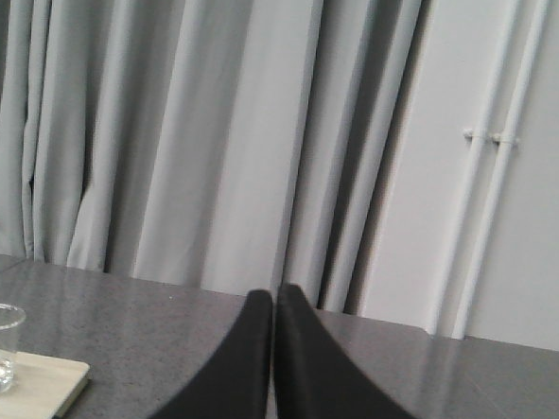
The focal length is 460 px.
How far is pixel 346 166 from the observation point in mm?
802

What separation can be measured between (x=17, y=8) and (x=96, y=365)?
54.7 cm

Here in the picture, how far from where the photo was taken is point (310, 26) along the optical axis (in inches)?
28.69

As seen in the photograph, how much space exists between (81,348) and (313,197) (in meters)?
0.422

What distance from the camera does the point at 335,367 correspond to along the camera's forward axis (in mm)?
78

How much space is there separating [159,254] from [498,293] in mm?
592

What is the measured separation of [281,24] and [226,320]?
470 mm

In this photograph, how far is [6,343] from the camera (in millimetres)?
371

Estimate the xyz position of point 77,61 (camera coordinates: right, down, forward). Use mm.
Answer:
(-318, -234, 726)

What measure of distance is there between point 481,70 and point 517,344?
48.5 cm

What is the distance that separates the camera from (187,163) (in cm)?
75.9

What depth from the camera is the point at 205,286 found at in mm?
808

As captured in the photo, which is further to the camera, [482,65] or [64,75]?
[482,65]

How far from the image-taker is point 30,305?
595mm

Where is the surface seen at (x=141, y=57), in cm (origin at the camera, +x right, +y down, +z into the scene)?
(-22.2, -24.5, 74.0)

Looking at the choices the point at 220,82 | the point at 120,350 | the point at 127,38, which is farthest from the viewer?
the point at 220,82

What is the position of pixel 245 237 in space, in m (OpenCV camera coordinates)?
(-0.058, 0.048, 0.789)

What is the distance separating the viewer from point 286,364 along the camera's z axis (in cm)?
9.1

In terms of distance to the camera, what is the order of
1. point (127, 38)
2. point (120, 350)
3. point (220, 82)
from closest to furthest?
point (120, 350), point (127, 38), point (220, 82)

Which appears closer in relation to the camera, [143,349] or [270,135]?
[143,349]

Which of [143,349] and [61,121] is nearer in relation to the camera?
[143,349]

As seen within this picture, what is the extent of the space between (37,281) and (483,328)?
2.410ft

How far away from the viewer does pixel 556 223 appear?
81.3 cm
